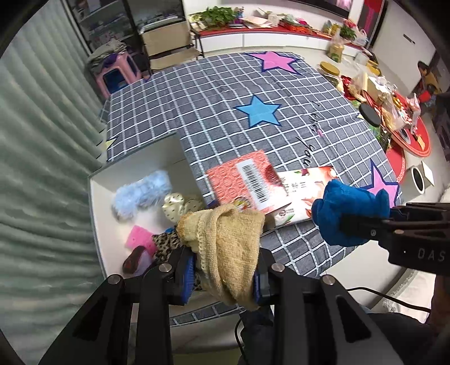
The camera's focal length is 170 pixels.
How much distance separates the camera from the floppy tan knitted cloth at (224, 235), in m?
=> About 0.088 m.
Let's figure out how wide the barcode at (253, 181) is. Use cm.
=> About 2.2 cm.
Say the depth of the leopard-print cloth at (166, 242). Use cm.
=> About 24.1 cm.
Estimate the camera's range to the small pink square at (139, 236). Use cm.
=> About 29.7 cm.
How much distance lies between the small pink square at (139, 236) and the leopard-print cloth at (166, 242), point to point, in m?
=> About 0.093 m.
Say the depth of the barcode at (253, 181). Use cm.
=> About 19.3 cm.
